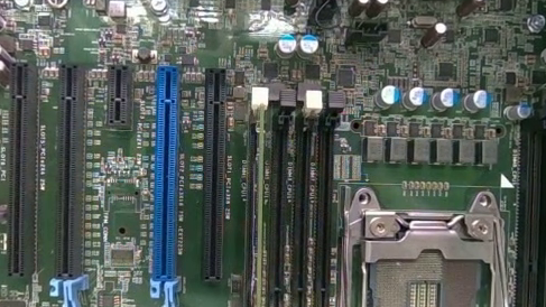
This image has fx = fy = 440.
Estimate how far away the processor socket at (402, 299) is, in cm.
19.9
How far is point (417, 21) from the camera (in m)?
0.196
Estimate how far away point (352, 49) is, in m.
0.198
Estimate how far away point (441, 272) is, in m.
0.198
